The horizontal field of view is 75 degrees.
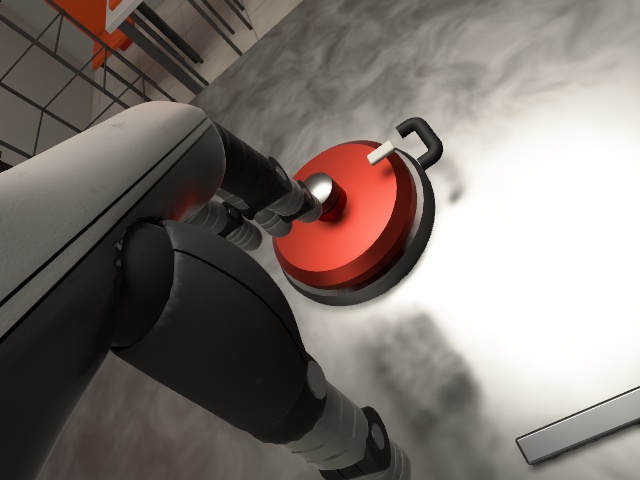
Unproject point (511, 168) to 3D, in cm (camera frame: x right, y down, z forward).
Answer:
(15.7, -5.9, 34.2)

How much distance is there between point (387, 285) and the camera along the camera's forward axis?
0.353m

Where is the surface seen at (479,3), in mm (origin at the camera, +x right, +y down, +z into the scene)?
(166, -246, 434)

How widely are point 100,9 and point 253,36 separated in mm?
963

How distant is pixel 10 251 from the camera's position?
0.075 metres

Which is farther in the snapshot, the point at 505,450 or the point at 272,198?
the point at 505,450

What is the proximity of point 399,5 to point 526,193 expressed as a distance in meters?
0.311

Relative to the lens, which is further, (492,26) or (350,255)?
(492,26)

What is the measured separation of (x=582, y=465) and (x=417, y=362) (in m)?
0.116

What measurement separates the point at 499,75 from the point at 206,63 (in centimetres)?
267.4

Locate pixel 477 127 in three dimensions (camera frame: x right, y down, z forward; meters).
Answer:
(0.142, -0.101, 0.376)

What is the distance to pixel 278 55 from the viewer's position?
609 millimetres

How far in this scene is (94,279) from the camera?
0.084 meters

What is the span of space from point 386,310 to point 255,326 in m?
0.256

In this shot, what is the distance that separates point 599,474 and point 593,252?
137mm

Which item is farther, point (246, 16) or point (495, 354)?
point (246, 16)

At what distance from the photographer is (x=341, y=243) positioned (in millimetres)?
357

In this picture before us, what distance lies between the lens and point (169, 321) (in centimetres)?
9.8

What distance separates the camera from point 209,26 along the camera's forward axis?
9.532 ft

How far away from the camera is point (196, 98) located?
69.6cm

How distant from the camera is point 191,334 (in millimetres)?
101

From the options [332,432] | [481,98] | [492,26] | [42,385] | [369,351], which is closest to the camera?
[42,385]

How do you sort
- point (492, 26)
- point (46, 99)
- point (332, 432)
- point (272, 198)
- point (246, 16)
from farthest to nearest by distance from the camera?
1. point (46, 99)
2. point (246, 16)
3. point (492, 26)
4. point (272, 198)
5. point (332, 432)
